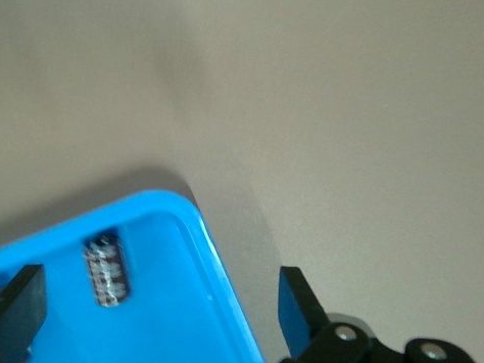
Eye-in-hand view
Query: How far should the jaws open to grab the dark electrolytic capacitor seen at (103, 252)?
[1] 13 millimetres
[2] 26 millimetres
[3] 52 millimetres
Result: 2
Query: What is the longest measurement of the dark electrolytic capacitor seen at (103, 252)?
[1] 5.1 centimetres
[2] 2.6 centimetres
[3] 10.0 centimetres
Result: 1
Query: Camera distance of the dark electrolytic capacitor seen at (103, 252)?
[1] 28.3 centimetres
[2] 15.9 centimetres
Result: 1
